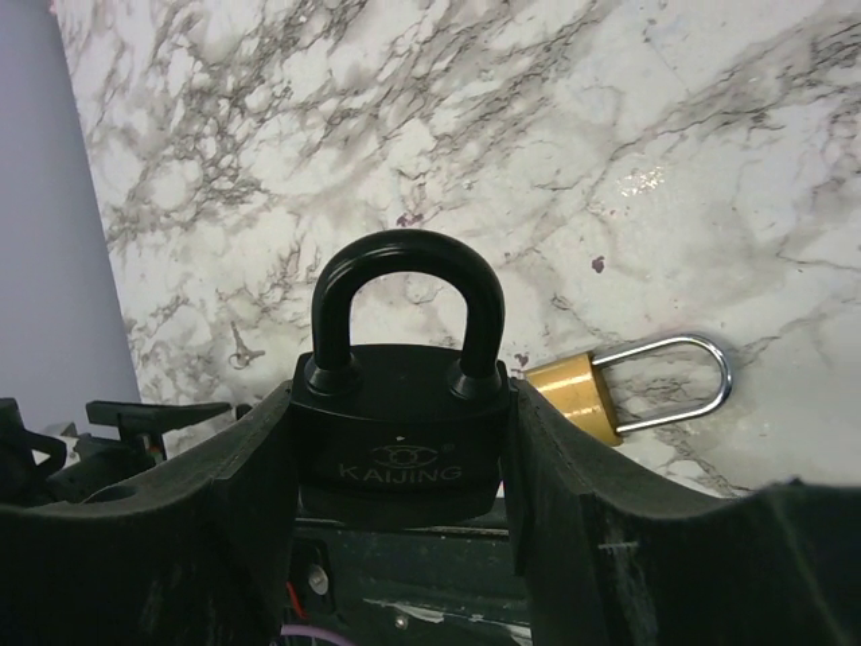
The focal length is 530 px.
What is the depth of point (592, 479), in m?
0.08
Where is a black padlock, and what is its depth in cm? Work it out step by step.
Location: (402, 404)
Endpoints: (292, 386), (506, 371)
Size in the image = sqrt((506 - 292)^2 + (386 - 371)^2) = 215 px
Physical size: about 5.2 cm
Distance from the camera = focal length * physical size / size in the image = 530 * 5.2 / 215 = 12.8 cm
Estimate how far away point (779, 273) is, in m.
0.25
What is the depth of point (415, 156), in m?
0.38
